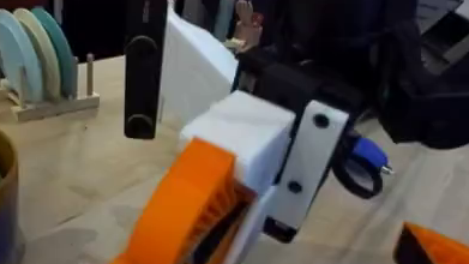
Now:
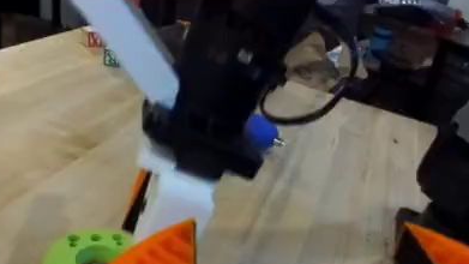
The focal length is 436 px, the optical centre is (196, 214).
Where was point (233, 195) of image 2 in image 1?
[334, 216]
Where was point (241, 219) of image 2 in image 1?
[338, 240]
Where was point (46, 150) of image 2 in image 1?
[159, 149]
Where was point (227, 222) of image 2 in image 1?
[322, 241]
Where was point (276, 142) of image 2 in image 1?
[384, 169]
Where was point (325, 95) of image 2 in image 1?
hidden
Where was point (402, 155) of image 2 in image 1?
out of view
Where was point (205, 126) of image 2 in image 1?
hidden
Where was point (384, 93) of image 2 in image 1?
out of view
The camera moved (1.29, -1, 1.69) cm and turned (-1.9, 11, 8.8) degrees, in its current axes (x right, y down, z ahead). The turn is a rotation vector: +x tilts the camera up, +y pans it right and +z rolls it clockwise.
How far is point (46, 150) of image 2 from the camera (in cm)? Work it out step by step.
In image 1: (159, 149)
Lens distortion: small
Corrected for the turn = (159, 149) rotated by (1.9, -11, -8.8) degrees = (61, 145)
Shift in x = 61 - 46 = 15 px
Pixels from centre = 61 - 196 = -135 px
Depth = (focal length × move right - pixels from centre × move ahead) / shift = (436 × 1.29 - (-135) × 1.69) / 15 = (562.44 - (-228.15)) / 15 = 790.59 / 15 = 52.7 cm
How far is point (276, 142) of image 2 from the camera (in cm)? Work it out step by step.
In image 1: (384, 169)
Lens distortion: small
Corrected for the turn = (384, 169) rotated by (1.9, -11, -8.8) degrees = (283, 137)
Shift in x = 283 - 276 = 7 px, too small to triangulate
Estimated depth ≈ 66.7 cm
